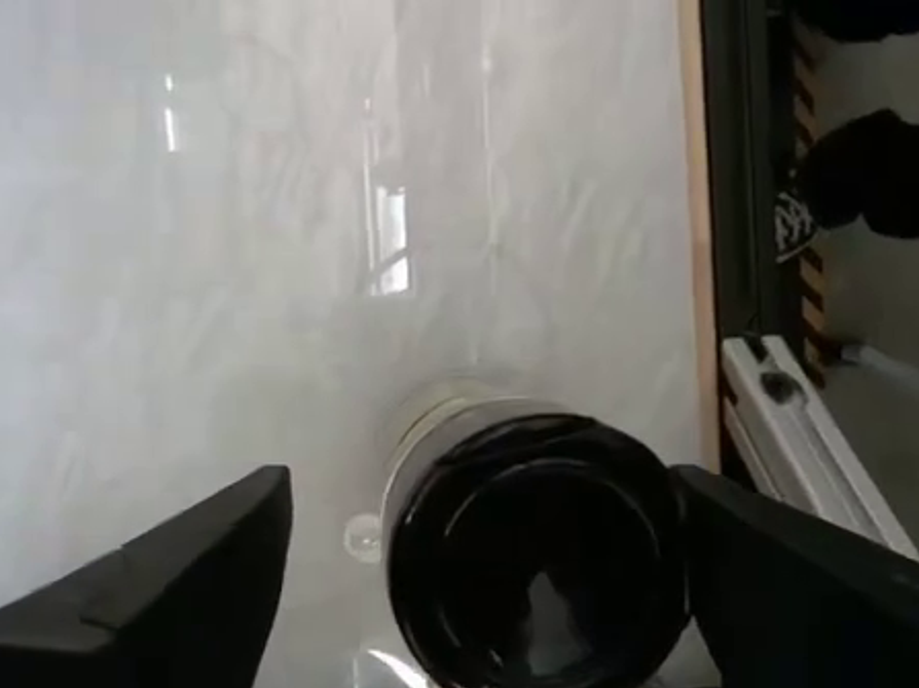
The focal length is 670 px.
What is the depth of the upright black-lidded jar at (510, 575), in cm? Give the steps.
True size ≈ 4.2 cm
Edges: (393, 605), (681, 533)
Apparent size = sqrt((681 - 393)^2 + (605 - 533)^2) = 297 px
Distance from the camera = focal length * true size / apparent size = 670 * 4.2 / 297 = 9.5 cm
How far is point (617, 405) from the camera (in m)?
0.203
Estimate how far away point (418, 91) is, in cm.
19.2
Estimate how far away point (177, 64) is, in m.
0.186
